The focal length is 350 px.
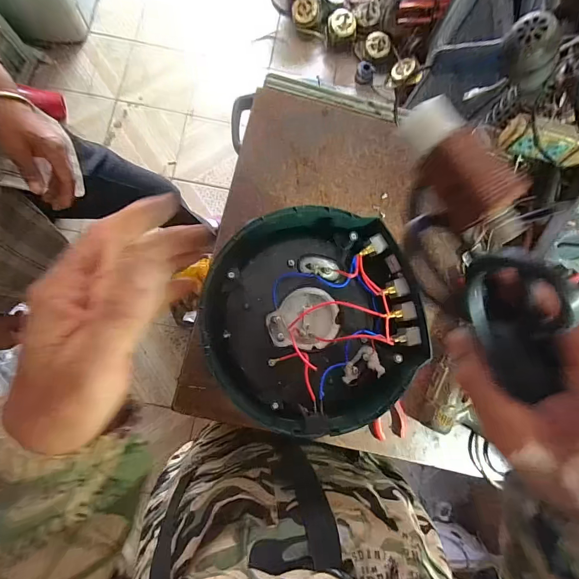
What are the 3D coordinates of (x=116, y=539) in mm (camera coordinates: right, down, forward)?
(-104, 150, 209)

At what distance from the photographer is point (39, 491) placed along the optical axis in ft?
0.55

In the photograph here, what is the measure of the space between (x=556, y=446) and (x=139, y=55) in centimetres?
183.1

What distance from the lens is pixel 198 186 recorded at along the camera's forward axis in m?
1.38

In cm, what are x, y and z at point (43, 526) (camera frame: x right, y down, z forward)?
(-11.7, 11.3, 16.4)

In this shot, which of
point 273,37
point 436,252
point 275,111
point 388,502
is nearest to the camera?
point 436,252

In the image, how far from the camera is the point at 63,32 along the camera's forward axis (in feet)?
4.40

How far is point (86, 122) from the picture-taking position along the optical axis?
4.362ft

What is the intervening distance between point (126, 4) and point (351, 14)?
94.7 cm

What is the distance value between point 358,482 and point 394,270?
283 mm

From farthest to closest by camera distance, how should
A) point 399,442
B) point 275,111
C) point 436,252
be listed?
point 275,111
point 399,442
point 436,252

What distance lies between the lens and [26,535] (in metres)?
0.16

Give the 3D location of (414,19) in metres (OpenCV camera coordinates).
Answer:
(0.518, -1.116, 1.433)

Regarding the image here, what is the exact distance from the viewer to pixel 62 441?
0.547 feet

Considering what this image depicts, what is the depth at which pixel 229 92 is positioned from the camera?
144.0 cm

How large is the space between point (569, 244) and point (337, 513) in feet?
1.82

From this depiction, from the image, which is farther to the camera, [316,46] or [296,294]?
[316,46]

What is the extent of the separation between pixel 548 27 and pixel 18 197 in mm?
725

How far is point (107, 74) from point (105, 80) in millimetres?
34

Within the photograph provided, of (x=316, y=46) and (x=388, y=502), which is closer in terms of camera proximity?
(x=388, y=502)

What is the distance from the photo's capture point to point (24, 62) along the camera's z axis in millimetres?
1317

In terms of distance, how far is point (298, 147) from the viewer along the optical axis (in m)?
0.61

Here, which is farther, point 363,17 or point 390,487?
point 363,17
